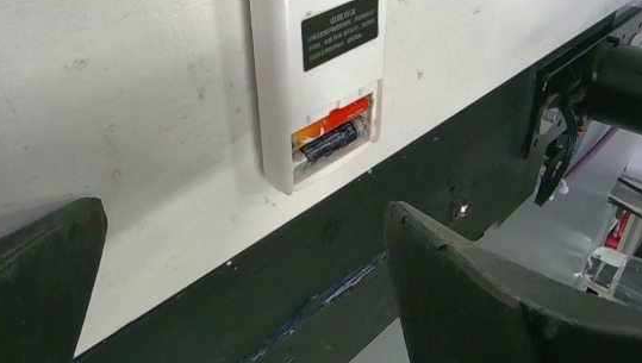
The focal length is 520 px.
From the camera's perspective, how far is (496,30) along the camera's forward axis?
0.294 meters

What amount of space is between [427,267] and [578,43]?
35.7 cm

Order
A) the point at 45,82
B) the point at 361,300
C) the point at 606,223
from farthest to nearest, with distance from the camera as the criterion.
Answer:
1. the point at 606,223
2. the point at 361,300
3. the point at 45,82

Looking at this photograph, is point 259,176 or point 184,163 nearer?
point 184,163

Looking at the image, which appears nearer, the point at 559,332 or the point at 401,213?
the point at 559,332

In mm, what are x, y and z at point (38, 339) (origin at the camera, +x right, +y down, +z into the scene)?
(-59, 33, 103)

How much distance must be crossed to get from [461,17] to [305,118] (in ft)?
0.417

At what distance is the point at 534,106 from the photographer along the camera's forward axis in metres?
0.378

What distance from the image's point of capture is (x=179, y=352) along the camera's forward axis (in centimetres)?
20.2

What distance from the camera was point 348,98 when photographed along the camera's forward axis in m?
0.191

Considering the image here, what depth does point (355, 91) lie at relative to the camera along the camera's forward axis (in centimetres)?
18.8

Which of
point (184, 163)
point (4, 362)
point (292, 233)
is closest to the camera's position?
point (4, 362)

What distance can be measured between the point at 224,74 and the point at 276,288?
11.0 centimetres

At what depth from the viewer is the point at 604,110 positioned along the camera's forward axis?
0.415m

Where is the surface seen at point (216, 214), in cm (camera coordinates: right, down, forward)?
(-3.8, 1.2, 18.6)

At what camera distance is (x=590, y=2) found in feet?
1.265

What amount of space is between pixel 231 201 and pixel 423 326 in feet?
0.306

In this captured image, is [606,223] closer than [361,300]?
No

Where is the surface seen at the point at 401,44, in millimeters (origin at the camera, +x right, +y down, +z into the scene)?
(35, -61, 231)

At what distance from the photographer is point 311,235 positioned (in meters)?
0.238

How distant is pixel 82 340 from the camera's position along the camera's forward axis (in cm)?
16.3

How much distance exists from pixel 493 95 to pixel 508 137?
5.4 centimetres

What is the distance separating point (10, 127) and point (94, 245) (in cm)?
3.8
